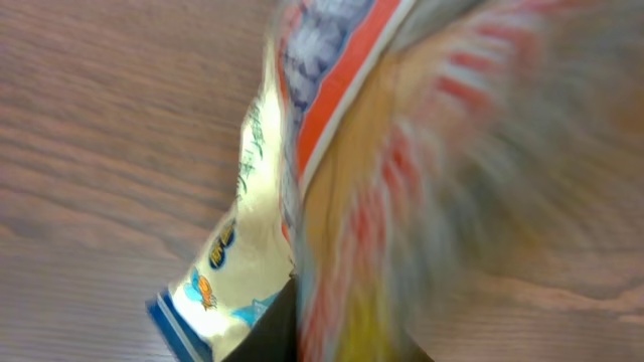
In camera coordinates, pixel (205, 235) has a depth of 8.0 in.
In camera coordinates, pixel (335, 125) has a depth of 9.1 in.
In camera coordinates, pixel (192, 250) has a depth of 7.9 in.
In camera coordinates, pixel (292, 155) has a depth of 8.8 in.
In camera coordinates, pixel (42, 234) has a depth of 7.3 in.
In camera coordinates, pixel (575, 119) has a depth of 11.1 in.
